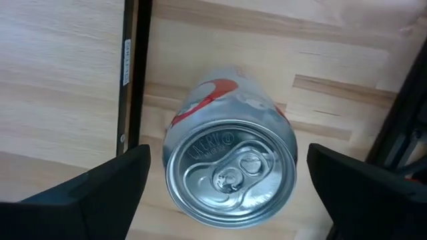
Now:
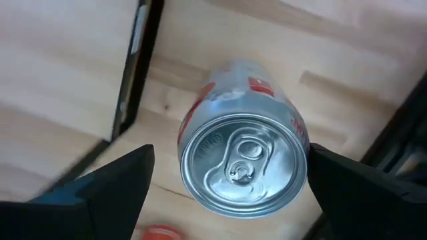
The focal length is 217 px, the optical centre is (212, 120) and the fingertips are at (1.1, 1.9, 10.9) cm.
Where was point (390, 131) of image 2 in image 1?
[392, 121]
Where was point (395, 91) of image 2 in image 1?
[390, 80]
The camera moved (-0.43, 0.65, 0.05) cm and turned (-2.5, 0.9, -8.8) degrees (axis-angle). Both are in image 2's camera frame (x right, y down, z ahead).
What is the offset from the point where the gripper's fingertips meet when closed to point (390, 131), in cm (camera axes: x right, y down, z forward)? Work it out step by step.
In image 1: (392, 121)
Lens distortion: small
With the camera's turn undone = (392, 121) rotated by (2.5, -0.9, 8.8) degrees = (384, 138)
Parallax in y = 138 − 131 = 7 px, too small to triangulate
Depth by eye ≈ 20.2 cm
Right of the camera ≈ 16.8 cm
Down from the camera ≈ 1.0 cm
From the fingertips = (right, down, depth) − fingertips = (16.8, 1.0, 20.2) − (1.1, 1.9, 10.9) = (15.7, -0.9, 9.3) cm
If I closed now, would that point be between the fingertips? no
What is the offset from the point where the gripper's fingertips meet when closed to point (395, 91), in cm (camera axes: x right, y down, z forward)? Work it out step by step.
In image 1: (390, 80)
Lens distortion: small
With the camera's turn undone = (390, 80) rotated by (2.5, -0.9, 8.8) degrees = (390, 98)
Parallax in y = 98 − 91 = 7 px, too small to triangulate
Depth by eye ≈ 19.6 cm
Right of the camera ≈ 16.7 cm
Down from the camera ≈ -2.7 cm
From the fingertips = (right, down, depth) − fingertips = (16.7, -2.7, 19.6) − (1.1, 1.9, 10.9) = (15.6, -4.6, 8.7) cm
If I closed now, would that point be between the fingertips? no
